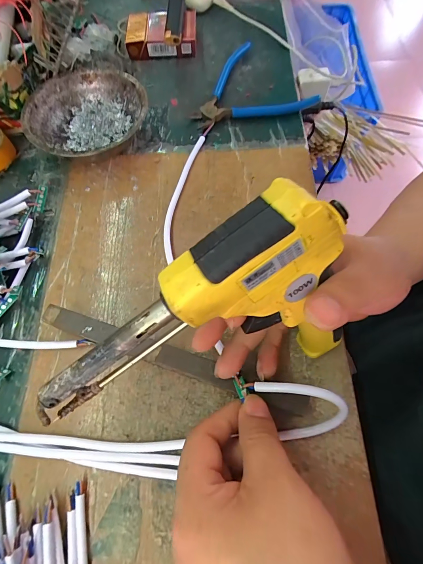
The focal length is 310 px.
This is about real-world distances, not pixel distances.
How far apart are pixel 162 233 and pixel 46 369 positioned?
15.5cm

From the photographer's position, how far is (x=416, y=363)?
261mm

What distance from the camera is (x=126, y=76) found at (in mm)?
325

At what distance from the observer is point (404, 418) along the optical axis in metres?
0.265

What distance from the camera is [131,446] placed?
23.0 centimetres

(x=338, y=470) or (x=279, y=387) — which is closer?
(x=279, y=387)

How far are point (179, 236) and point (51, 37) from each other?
34.7 cm

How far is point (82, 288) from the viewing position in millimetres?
279

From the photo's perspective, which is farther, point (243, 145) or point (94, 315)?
point (243, 145)

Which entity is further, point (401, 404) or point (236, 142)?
point (236, 142)

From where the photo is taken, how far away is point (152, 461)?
22.8 centimetres

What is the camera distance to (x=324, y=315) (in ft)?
0.516

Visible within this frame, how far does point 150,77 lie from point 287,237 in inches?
14.20

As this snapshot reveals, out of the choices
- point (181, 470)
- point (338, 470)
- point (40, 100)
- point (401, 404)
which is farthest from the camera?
point (40, 100)

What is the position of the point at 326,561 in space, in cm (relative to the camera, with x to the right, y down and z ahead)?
(4.5, 11.0, 13.0)

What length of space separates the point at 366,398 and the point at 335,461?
8.4 cm

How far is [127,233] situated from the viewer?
299 mm

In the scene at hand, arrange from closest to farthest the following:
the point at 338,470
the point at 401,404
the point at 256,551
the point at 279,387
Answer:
the point at 256,551, the point at 279,387, the point at 338,470, the point at 401,404

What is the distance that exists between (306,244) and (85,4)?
22.20 inches

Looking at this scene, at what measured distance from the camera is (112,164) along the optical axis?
1.082ft

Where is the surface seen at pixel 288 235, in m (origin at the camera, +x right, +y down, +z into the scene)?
(0.033, -0.021, 0.134)

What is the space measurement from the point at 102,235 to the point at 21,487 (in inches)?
8.30

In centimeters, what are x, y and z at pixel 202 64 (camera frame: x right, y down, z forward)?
(-1.3, -28.7, 39.2)
